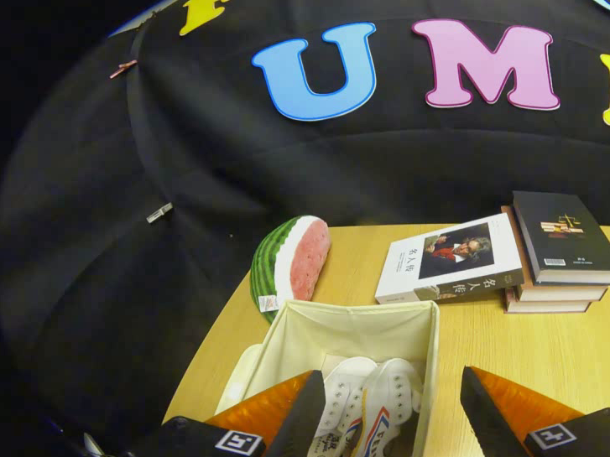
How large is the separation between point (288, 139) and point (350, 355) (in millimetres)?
642

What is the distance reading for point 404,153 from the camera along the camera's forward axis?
2.179 ft

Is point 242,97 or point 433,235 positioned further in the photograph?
point 242,97

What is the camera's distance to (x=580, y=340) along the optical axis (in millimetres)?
237

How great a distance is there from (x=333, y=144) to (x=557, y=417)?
2.478 feet

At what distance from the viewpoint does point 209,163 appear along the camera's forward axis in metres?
0.848

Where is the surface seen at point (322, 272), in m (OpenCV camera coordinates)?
(0.039, 0.116, 0.627)

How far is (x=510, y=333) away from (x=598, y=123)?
704mm

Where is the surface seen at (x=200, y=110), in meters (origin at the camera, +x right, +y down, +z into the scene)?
(-0.356, -0.421, 0.743)

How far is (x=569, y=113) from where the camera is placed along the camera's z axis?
40.1cm

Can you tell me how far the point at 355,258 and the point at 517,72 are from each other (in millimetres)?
681

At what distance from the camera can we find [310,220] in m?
0.607

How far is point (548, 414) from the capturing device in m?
0.048

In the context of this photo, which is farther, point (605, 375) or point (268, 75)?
point (268, 75)

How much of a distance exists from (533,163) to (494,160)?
0.115 m

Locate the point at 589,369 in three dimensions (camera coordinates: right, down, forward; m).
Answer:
(0.408, 0.237, 0.186)

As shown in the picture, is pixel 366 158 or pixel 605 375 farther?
pixel 366 158

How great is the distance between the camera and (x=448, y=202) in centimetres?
69.3

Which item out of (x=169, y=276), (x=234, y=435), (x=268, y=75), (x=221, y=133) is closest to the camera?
(x=234, y=435)

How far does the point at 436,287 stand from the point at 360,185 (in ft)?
1.473

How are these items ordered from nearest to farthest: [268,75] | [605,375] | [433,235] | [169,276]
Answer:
1. [605,375]
2. [433,235]
3. [268,75]
4. [169,276]

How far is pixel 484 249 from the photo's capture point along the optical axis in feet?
1.246

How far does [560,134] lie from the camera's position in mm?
448
